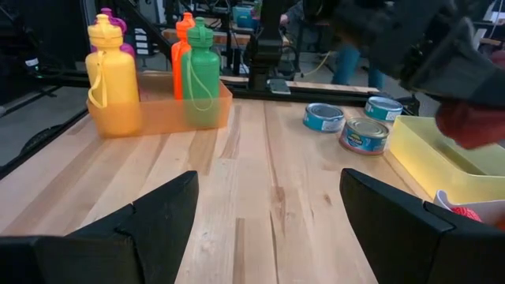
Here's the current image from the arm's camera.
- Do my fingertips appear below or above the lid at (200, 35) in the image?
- Below.
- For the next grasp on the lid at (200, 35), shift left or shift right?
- Left.
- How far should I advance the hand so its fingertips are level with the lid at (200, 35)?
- 39.3 centimetres.
